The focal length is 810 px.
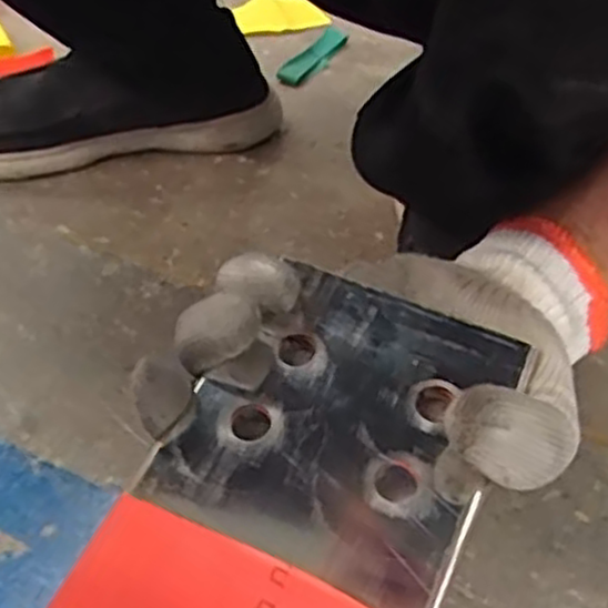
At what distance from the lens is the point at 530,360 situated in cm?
27.0

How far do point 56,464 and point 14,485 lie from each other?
22 millimetres

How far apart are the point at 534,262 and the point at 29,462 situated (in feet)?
0.860

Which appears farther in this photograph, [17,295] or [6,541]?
[17,295]

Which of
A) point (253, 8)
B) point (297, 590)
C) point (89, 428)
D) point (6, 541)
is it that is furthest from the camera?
point (253, 8)

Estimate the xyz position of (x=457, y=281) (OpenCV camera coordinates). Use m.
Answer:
(0.056, -0.008, 0.297)

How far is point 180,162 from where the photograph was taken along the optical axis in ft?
1.979

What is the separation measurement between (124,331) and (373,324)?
0.233 metres

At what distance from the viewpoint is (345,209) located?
1.863ft

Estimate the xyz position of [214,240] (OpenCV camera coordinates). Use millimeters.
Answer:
(-59, -42, 530)

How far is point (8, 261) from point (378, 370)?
0.334 metres

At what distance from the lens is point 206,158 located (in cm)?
60.8

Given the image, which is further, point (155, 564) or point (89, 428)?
point (89, 428)

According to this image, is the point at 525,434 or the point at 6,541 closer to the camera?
the point at 525,434

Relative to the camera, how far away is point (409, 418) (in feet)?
0.844

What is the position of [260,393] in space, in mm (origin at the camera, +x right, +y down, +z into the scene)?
(-14, 29, 262)

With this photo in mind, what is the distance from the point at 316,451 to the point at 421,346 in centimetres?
5.1

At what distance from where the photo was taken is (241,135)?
0.616 metres

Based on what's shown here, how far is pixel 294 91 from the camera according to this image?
69.2cm

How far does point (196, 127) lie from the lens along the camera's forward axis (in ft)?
1.973

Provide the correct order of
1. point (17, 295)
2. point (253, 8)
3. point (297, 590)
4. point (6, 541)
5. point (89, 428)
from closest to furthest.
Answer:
1. point (297, 590)
2. point (6, 541)
3. point (89, 428)
4. point (17, 295)
5. point (253, 8)

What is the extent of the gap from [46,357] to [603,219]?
0.304 m

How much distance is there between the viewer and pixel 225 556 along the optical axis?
22.6 centimetres
